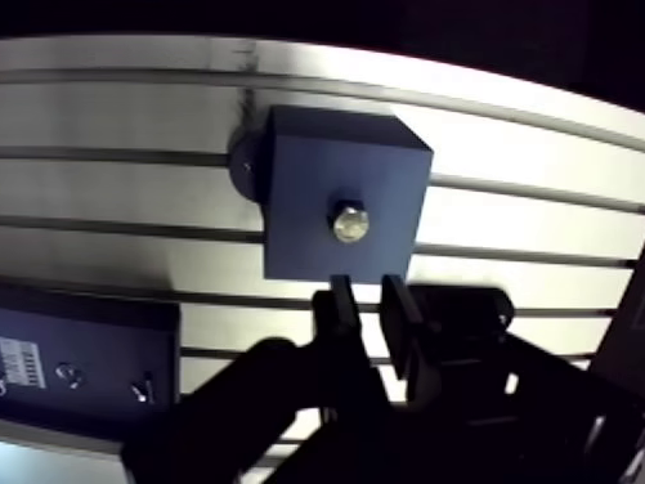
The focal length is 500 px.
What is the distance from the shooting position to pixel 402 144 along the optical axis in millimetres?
229

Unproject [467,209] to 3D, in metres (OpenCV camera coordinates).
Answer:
(0.098, -0.022, 0.321)

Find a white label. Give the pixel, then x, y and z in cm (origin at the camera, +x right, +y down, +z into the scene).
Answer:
(27,359), at (-23.3, 9.5, 33.5)

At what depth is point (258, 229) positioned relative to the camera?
311mm

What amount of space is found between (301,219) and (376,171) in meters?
0.04

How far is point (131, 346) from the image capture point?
0.34 metres

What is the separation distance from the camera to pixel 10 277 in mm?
307

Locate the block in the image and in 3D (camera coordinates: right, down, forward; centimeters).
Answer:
[303, 167], at (-0.9, -3.4, 22.3)

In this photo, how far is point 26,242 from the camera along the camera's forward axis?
29.6 centimetres

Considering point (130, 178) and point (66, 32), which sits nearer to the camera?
point (66, 32)

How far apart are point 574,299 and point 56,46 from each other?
16.49 inches

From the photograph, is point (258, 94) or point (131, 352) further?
point (131, 352)

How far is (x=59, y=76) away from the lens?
0.26 meters

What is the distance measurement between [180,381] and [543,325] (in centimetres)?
29.9

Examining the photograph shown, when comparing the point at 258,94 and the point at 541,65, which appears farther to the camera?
the point at 541,65

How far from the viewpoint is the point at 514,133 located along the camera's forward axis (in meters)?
0.30

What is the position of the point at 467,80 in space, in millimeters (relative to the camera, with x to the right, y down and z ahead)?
(90, -98, 281)

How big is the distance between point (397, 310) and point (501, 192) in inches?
7.85

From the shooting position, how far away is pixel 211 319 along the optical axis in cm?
34.2
